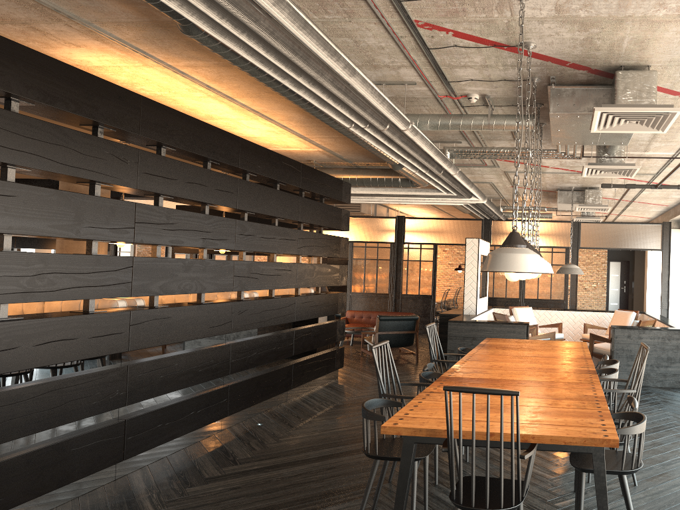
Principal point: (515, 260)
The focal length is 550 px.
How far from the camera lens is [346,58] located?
321cm

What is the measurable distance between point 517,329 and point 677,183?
363 cm

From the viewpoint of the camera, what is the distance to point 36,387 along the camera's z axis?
324 centimetres

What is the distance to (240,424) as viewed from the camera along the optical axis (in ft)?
17.6

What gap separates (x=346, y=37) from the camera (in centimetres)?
371

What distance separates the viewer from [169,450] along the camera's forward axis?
4.44m

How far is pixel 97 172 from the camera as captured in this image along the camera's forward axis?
361 centimetres

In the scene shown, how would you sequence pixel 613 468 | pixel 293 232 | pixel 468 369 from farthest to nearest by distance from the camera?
pixel 293 232 > pixel 468 369 > pixel 613 468

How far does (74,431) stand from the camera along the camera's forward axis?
3.57m

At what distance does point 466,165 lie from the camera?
8.08 metres

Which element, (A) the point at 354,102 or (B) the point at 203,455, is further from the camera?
(B) the point at 203,455

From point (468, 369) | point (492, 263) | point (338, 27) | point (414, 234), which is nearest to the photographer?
point (492, 263)

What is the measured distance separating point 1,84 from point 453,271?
563 inches

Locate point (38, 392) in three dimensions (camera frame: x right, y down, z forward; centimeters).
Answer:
(-280, 78, 326)

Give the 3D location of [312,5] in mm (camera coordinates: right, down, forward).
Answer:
(-1207, -1511, 3275)

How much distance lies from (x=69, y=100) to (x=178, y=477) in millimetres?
2640

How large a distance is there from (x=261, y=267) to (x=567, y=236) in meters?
7.55

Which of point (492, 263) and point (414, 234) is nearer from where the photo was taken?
point (492, 263)

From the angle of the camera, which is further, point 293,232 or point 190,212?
point 293,232

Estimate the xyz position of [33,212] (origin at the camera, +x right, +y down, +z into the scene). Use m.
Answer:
(-2.78, -0.28, 3.19)

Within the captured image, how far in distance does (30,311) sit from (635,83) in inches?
193

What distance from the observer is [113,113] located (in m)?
3.72

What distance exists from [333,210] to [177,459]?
3691 millimetres
